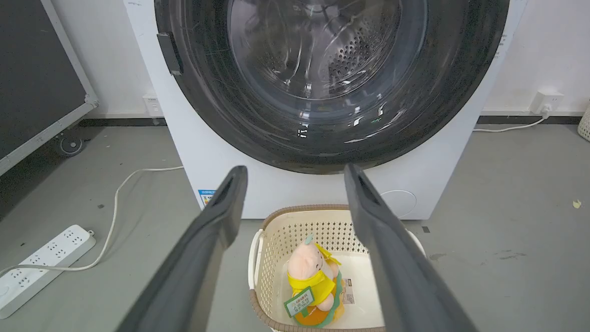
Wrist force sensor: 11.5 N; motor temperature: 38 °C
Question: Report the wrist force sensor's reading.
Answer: 11.5 N

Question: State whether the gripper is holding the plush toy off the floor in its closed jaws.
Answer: No, it isn't.

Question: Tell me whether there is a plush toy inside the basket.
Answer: Yes, there is.

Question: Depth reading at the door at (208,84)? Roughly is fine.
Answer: 0.40 m

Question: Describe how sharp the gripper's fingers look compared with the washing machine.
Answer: The gripper's fingers are blurry, while the washing machine is in clearer focus.

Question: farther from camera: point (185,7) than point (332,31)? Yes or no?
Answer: no

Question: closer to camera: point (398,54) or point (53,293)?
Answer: point (398,54)

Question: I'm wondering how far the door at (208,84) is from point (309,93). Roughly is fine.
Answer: 0.19 m

